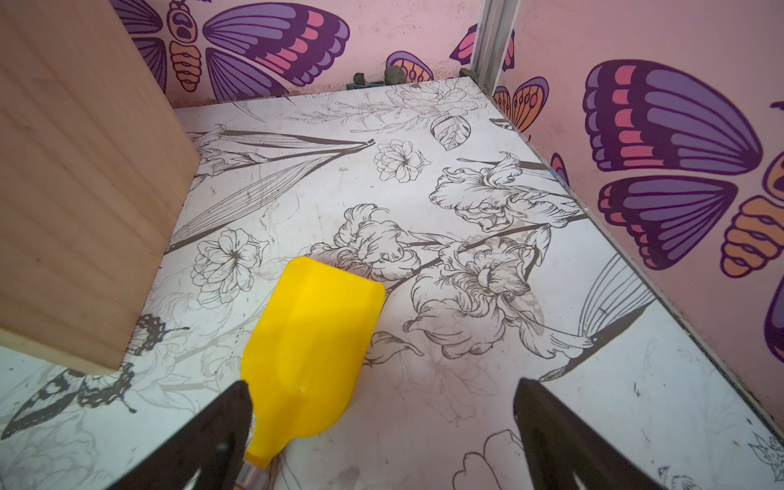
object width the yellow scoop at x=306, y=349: 6.6 centimeters.
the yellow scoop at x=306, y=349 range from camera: 16.2 centimeters.
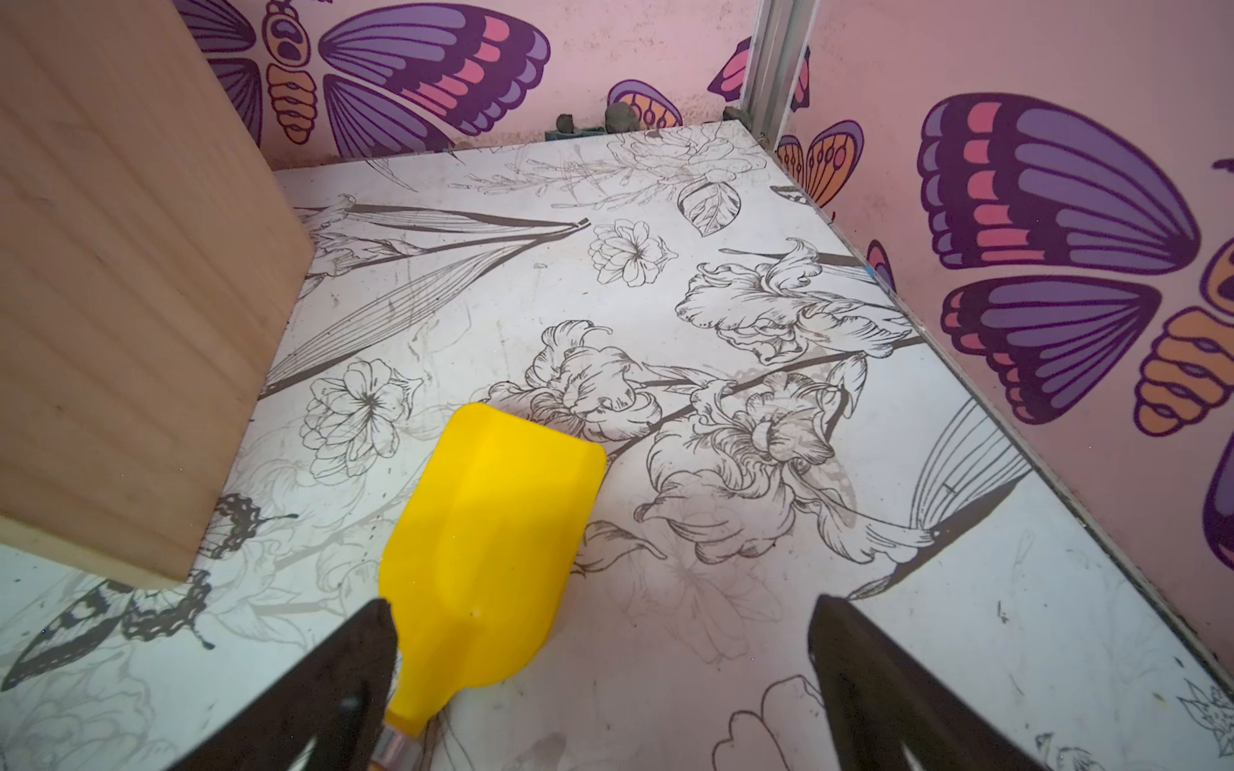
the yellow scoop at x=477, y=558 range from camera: 16.2 centimeters.
